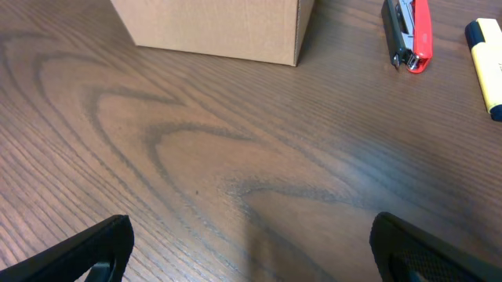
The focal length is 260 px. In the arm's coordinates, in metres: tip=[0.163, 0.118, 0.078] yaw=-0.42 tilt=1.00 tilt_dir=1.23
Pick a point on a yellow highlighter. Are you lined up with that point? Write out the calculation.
Yellow highlighter: pixel (483, 34)
Spot straight below the gripper: (263, 263)
Gap right in the picture ≈ 0.213 m
Gap up in the picture ≈ 0.195 m
Picture right, in the arm's axes = (cos(yaw), sin(yaw)) = (cos(-0.42), sin(-0.42)) = (0.913, -0.408)
Picture up, in the arm's axes = (-sin(yaw), cos(yaw)) = (0.408, 0.913)
Move = gap right · picture right + gap up · picture up = 0.213 · (0.913, -0.408) + 0.195 · (0.408, 0.913) = (0.274, 0.091) m
Goal = tip + move = (0.163, 0.118) + (0.274, 0.091) = (0.437, 0.209) m
Length of the move = √(0.274² + 0.091²) = 0.289 m
Lined up (within 0.02 m)? 0.289 ≥ 0.02, so no
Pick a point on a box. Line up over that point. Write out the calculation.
Box: pixel (252, 30)
Spot straight below the gripper: (263, 263)
Gap right in the picture ≈ -0.004 m
Gap up in the picture ≈ 0.189 m
Picture right, in the arm's axes = (cos(yaw), sin(yaw)) = (cos(-0.42), sin(-0.42)) = (0.913, -0.408)
Picture up, in the arm's axes = (-sin(yaw), cos(yaw)) = (0.408, 0.913)
Move = gap right · picture right + gap up · picture up = -0.004 · (0.913, -0.408) + 0.189 · (0.408, 0.913) = (0.073, 0.174) m
Goal = tip + move = (0.163, 0.118) + (0.073, 0.174) = (0.236, 0.292) m
Length of the move = √(0.073² + 0.174²) = 0.189 m
Lined up before the move (within 0.02 m)? 0.189 ≥ 0.02, so no
